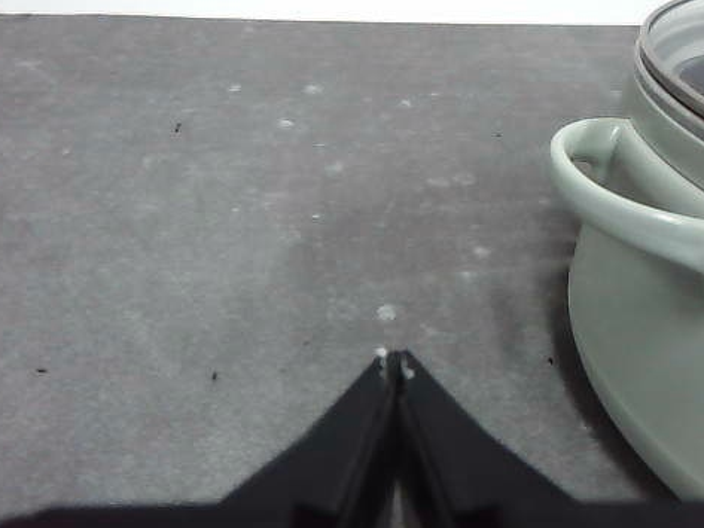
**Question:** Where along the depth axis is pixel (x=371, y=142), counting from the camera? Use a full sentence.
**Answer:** From the lens, pixel (x=371, y=142) is about 0.49 m away.

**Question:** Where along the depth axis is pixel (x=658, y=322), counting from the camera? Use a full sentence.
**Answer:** From the lens, pixel (x=658, y=322) is about 0.21 m away.

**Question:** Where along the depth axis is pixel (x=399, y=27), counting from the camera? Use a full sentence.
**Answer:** From the lens, pixel (x=399, y=27) is about 0.72 m away.

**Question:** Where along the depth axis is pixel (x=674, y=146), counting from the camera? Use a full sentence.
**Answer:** From the lens, pixel (x=674, y=146) is about 0.20 m away.

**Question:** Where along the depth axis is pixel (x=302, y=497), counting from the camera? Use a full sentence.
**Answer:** From the lens, pixel (x=302, y=497) is about 0.08 m away.

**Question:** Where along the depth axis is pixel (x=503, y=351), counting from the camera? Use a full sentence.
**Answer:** From the lens, pixel (x=503, y=351) is about 0.31 m away.

